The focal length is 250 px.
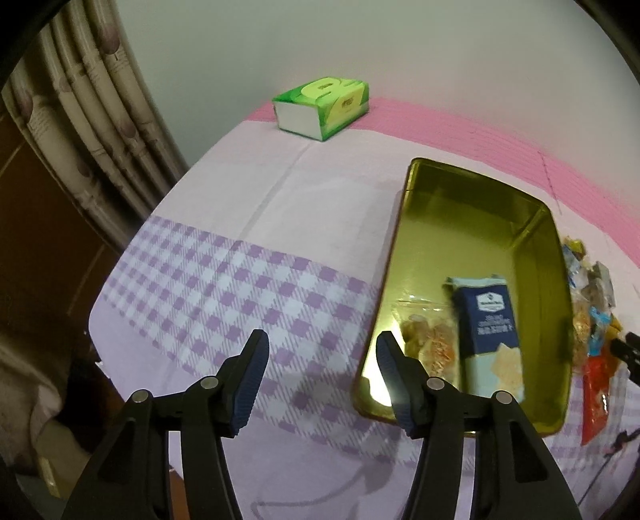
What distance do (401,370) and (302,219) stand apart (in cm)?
19.5

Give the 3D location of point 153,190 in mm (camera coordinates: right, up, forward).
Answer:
(-641, 310, 747)

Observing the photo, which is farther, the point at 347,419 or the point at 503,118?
the point at 503,118

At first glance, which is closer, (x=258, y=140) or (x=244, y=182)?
(x=244, y=182)

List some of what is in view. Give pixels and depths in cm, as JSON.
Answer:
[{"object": "navy-and-pale-blue cracker packet", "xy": [490, 332], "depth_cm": 15.9}, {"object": "green tissue box", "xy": [322, 108], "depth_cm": 27.9}]

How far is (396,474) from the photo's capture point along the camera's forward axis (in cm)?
13.0

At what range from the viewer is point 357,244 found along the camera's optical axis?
22.8cm

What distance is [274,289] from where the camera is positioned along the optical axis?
211 millimetres

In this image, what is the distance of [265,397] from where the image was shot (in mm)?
167

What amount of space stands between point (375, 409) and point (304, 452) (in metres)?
0.07

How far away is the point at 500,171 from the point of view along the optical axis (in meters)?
0.28

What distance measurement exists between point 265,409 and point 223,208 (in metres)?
0.22

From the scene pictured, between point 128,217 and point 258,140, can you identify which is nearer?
point 258,140

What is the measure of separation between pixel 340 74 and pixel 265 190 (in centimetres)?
32.9

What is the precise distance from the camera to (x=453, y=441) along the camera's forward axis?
0.155ft

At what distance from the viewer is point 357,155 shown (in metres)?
0.30

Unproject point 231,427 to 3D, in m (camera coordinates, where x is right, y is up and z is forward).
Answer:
(-0.028, -0.049, 0.062)

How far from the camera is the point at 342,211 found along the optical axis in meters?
0.25
